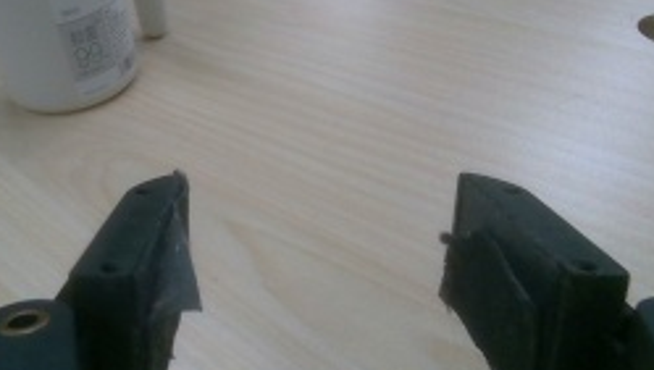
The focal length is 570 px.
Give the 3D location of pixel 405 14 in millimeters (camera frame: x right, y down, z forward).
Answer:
(47, -105, 356)

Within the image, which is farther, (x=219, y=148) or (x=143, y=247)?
(x=219, y=148)

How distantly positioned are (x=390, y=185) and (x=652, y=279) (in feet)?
0.303

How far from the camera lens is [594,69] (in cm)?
29.8

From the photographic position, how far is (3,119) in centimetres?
27.2

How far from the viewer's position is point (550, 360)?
0.246ft

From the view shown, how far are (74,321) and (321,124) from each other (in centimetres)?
20.4

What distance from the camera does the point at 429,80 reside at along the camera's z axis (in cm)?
29.3

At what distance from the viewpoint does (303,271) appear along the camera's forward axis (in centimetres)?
19.6

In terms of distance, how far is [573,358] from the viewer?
0.074 metres

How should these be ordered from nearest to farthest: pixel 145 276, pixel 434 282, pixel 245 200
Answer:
pixel 145 276
pixel 434 282
pixel 245 200

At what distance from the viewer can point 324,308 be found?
18.4 cm

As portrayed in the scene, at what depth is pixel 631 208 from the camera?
21.9cm

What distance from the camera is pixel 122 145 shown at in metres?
0.253

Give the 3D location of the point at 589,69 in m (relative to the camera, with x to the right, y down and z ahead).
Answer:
(0.130, -0.058, 0.298)

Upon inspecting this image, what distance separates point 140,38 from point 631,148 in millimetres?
266

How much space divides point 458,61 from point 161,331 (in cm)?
26.0

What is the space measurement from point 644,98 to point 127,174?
0.237m

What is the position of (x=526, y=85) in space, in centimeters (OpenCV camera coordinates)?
(9.6, -4.9, 28.7)

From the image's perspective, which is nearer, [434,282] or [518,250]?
[518,250]

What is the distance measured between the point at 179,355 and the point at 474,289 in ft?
0.351

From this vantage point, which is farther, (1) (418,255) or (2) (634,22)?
(2) (634,22)

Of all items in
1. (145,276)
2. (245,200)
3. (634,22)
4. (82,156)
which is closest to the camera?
(145,276)
